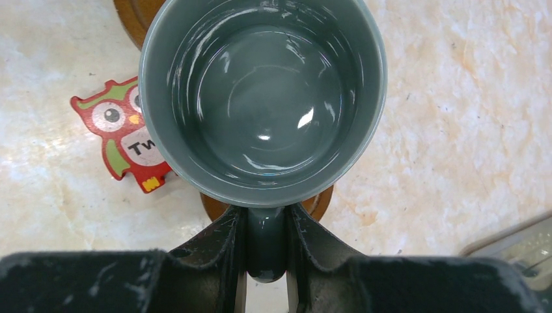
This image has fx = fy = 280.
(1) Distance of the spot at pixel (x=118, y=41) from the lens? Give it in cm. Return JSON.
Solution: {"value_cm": 18.0}
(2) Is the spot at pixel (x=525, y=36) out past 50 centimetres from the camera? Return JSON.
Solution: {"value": false}
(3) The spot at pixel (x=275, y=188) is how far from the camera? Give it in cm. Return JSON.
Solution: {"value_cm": 10.8}
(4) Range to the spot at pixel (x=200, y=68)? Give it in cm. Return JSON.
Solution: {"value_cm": 12.5}
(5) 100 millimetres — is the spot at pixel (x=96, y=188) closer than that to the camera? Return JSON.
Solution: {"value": false}
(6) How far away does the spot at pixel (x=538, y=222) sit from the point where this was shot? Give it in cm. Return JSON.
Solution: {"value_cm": 38.2}
